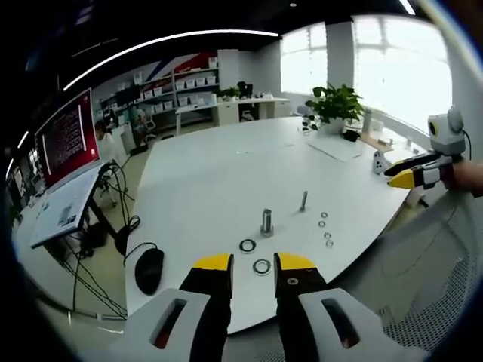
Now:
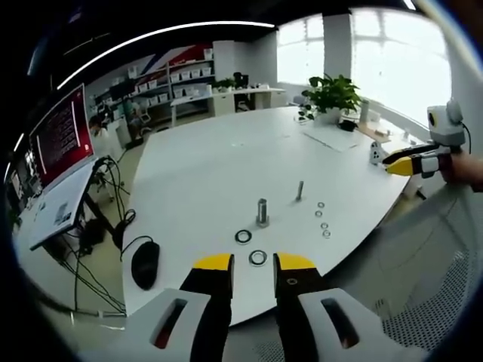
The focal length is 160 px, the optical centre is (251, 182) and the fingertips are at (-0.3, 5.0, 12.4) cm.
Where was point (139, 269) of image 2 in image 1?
[142, 273]
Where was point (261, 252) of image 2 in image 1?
[265, 261]
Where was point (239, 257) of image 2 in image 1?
[243, 265]
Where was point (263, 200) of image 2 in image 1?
[268, 210]
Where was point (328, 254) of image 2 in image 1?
[331, 264]
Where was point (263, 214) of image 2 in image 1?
[268, 224]
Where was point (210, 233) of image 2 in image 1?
[214, 241]
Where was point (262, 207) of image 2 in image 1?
[266, 217]
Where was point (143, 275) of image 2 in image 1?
[145, 279]
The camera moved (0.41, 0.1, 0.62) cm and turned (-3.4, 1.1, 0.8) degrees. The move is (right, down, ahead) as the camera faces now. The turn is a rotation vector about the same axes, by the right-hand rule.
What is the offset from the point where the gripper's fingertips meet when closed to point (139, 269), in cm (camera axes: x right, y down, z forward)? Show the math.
In image 1: (142, 273)
Lens distortion: too large to triangulate
Depth by eye ~ 22.2 cm
Right of the camera ~ -22.2 cm
Down from the camera ~ 17.1 cm
Offset = (right, down, depth) - fingertips = (-22.2, 17.1, 22.2) - (-0.3, 5.0, 12.4) = (-21.9, 12.1, 9.8) cm
Is that point where the fingertips would close? no
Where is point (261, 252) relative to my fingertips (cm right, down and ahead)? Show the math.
In image 1: (265, 261)
Lens distortion: small
Without the rotation = (265, 261) rotated by (3.4, -1.1, -0.8) degrees = (263, 249)
Shift in y = 249 - 252 = -3 px, too small to triangulate
Depth by eye ~ 29.3 cm
Right of the camera ~ 1.9 cm
Down from the camera ~ 13.6 cm
Offset = (right, down, depth) - fingertips = (1.9, 13.6, 29.3) - (-0.3, 5.0, 12.4) = (2.2, 8.6, 16.9) cm
Is that point where the fingertips would close? no
